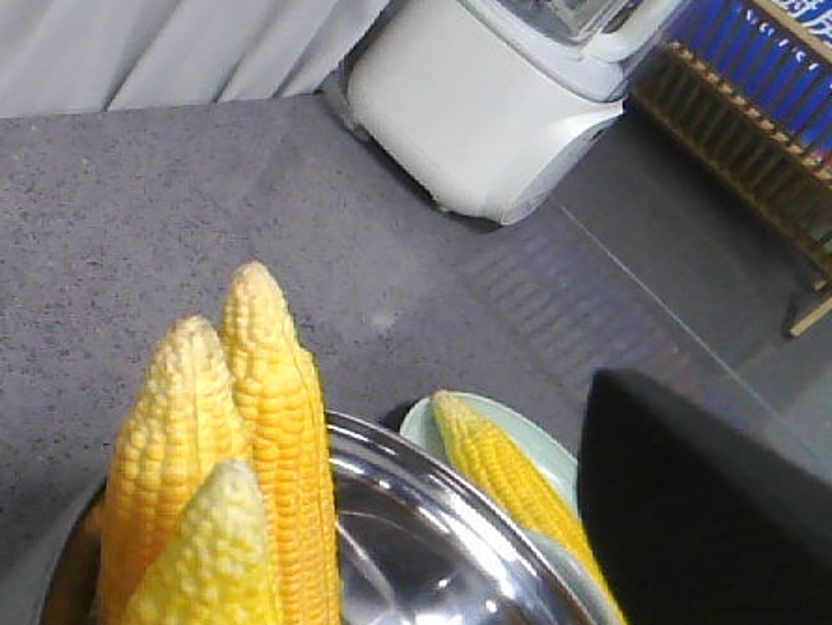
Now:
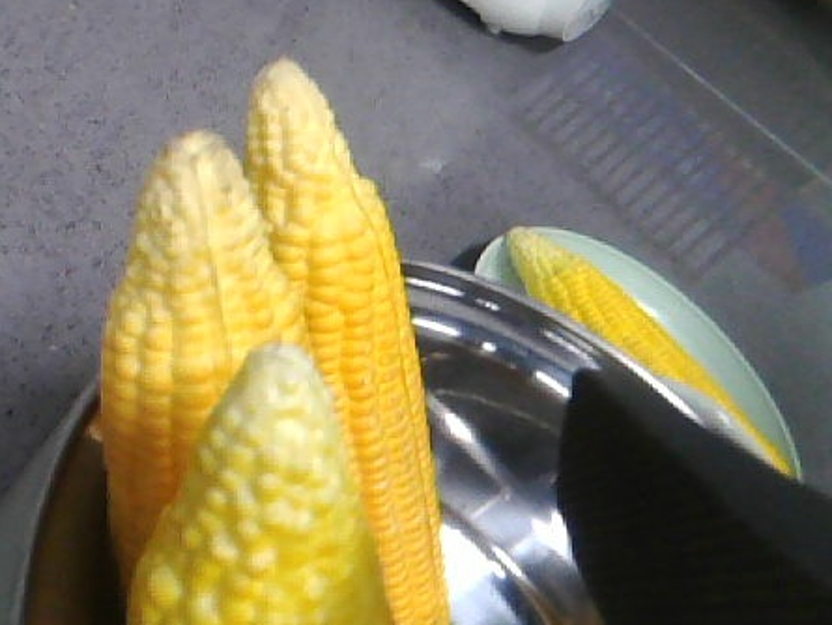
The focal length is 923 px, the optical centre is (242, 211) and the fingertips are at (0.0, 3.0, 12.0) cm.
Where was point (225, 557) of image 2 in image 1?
[188, 592]
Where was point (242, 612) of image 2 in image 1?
out of view
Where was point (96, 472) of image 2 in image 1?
[88, 554]
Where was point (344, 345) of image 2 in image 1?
[278, 472]
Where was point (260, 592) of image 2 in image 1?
[207, 615]
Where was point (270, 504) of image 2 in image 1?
[219, 559]
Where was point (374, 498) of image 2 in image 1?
[289, 596]
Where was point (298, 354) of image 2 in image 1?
[245, 469]
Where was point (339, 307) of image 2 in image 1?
[276, 444]
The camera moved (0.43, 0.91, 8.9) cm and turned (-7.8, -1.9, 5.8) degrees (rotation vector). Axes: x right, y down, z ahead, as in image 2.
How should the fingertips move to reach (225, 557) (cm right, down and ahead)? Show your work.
In image 1: (188, 592)
Lens distortion: small
Corrected for the turn = (188, 592) rotated by (7.8, 1.9, -5.8) degrees = (251, 454)
Disparity in y = 454 − 557 = -103 px
Pixels from centre = 454 − 211 = 243 px
Depth = (focal length × move down − pixels from centre × move ahead) ÷ disparity = (923 × 0.91 − 243 × 8.9) ÷ (-103) = (839.93 − 2162.7) ÷ (-103) = -1322.77 ÷ (-103) = 12.8 cm
Right of the camera = (x − centre x) × depth ÷ focal length = (225 − 242) × 12.8 ÷ 923 = -0.2 cm
Down from the camera = (y − centre y) × depth ÷ focal length = (557 − 211) × 12.8 ÷ 923 = 4.8 cm
Offset = (right, down, depth) − fingertips = (-0.2, 4.8, 12.8) − (0.0, 3.0, 12.0) = (-0.2, 1.8, 0.8) cm
Between the fingers? no
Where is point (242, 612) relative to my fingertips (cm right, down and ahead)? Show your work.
In image 1: out of view, so can't triangulate
Depth by eye ≈ 12.3 cm
Right of the camera = (x − centre x) × depth ÷ focal length = (242 − 242) × 12.3 ÷ 923 = 0.0 cm
Down from the camera = (y − centre y) × depth ÷ focal length = (612 − 211) × 12.3 ÷ 923 = 5.3 cm
Offset = (right, down, depth) − fingertips = (0.0, 5.3, 12.3) − (0.0, 3.0, 12.0) = (0.0, 2.3, 0.3) cm
Between the fingers? no
